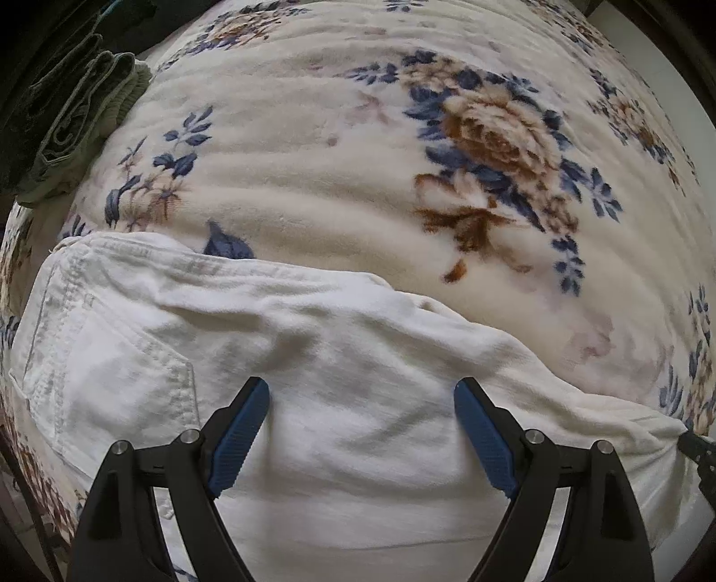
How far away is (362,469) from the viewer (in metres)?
0.10

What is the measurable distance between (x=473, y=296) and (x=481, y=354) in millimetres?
35

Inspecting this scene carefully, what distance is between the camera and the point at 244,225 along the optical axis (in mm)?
147

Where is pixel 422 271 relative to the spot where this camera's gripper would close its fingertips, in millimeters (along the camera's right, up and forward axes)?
(33, 50, 6)

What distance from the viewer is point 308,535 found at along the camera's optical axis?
0.325 ft

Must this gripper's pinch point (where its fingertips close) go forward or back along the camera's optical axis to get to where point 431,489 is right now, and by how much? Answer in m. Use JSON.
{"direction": "back", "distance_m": 0.029}

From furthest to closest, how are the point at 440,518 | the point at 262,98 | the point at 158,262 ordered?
the point at 262,98
the point at 158,262
the point at 440,518

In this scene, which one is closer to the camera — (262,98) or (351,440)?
(351,440)

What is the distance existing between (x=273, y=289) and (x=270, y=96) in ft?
0.56

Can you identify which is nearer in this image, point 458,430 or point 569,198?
point 458,430

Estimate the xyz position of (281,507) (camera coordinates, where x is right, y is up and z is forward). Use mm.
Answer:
(-38, -103, 105)

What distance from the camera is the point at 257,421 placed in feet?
0.32

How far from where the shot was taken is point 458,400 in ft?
0.35

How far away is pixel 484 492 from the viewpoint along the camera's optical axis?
10.1 centimetres

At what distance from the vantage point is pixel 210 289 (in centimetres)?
12.7

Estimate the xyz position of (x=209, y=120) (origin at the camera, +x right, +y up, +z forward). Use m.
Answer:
(-0.125, 0.154, 0.169)

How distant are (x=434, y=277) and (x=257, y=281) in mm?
88

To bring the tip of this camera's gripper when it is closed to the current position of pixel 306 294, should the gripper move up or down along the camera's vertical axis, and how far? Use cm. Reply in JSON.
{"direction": "up", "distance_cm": 3.8}

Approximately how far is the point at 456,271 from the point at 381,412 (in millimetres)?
80

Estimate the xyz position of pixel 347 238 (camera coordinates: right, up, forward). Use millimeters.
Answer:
(-5, 33, 141)

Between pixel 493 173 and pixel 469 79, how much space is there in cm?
10.9

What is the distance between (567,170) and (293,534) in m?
0.29

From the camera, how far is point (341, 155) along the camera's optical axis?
15.1 cm

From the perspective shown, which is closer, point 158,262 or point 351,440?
point 351,440

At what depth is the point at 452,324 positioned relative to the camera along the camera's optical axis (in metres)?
0.12

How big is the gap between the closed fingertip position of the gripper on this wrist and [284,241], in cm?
8.0

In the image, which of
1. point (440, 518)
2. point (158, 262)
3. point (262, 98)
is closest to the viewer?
point (440, 518)
